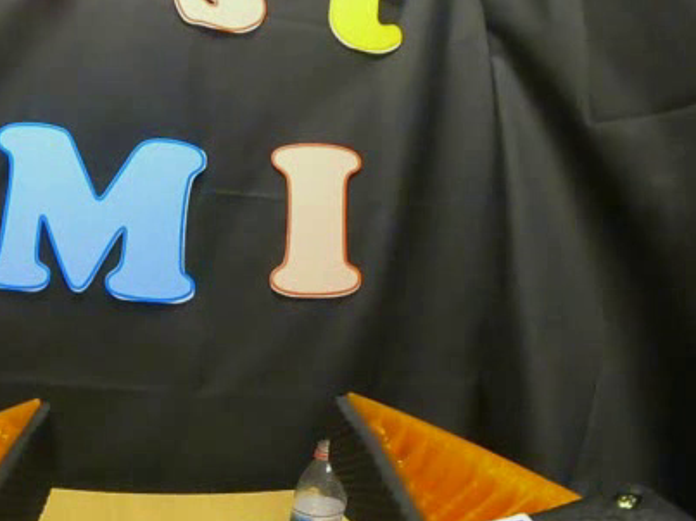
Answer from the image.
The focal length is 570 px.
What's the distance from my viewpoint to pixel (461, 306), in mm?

1007mm

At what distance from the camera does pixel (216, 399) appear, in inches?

35.2in

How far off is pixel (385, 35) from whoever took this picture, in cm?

108.7cm

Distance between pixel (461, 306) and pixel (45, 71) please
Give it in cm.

87.5cm

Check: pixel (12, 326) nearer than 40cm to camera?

no

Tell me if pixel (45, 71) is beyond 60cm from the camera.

yes

